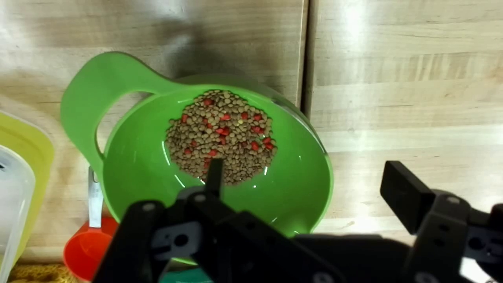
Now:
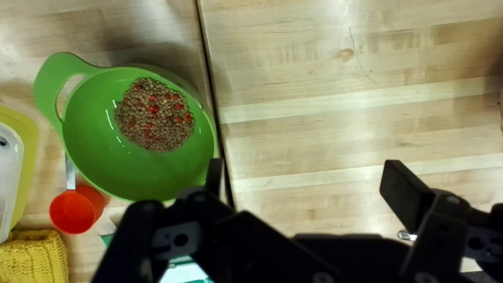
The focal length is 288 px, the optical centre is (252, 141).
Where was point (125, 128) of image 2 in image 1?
[179, 154]
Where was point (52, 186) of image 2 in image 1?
[65, 216]
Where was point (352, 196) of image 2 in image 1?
hidden
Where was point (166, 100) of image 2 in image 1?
[241, 121]
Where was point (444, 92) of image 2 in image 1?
out of view
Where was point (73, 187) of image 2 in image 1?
[98, 224]
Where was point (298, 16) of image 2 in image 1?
[457, 15]
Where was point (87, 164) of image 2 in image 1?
hidden
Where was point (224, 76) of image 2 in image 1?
[327, 92]
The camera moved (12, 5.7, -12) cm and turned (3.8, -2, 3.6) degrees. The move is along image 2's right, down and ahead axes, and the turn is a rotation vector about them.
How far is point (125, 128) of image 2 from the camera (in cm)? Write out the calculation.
In image 1: (179, 154)
Lens distortion: small
Without the rotation = (179, 154) rotated by (-3.8, 2, -3.6) degrees = (191, 177)
Disparity in x = 191 − 125 = 66 px
Pixels from centre = 191 − 252 = -61 px
Depth = (focal length × move right − pixels from centre × move ahead) ÷ disparity = (288 × 12 − (-61) × (-12)) ÷ 66 = (3456 − 732) ÷ 66 = 2724 ÷ 66 = 41.3 cm
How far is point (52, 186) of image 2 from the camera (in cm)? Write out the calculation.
In image 1: (65, 216)
Lens distortion: small
Without the rotation = (65, 216) rotated by (-3.8, 2, -3.6) degrees = (81, 246)
Disparity in y = 246 − 186 = 60 px
Pixels from centre = 246 − 141 = 105 px
Depth = (focal length × move down − pixels from centre × move ahead) ÷ disparity = (288 × 5.7 − 105 × (-12)) ÷ 60 = (1641.6 − (-1260)) ÷ 60 = 2901.6 ÷ 60 = 48.4 cm
